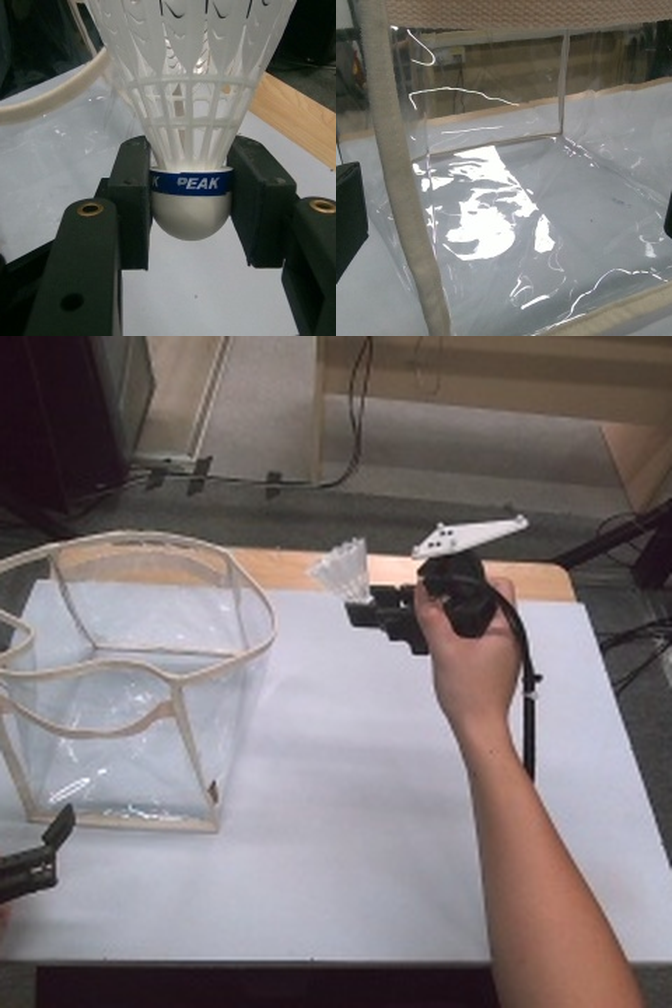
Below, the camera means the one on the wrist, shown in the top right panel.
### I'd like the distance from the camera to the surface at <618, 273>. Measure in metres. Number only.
0.194

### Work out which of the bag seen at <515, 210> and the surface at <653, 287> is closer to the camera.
surface at <653, 287>

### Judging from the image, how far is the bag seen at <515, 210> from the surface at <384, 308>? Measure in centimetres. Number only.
12.3

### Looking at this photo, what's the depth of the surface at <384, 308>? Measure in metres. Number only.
0.179

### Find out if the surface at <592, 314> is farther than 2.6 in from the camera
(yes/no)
Yes.

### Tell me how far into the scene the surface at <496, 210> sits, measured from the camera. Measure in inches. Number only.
10.1

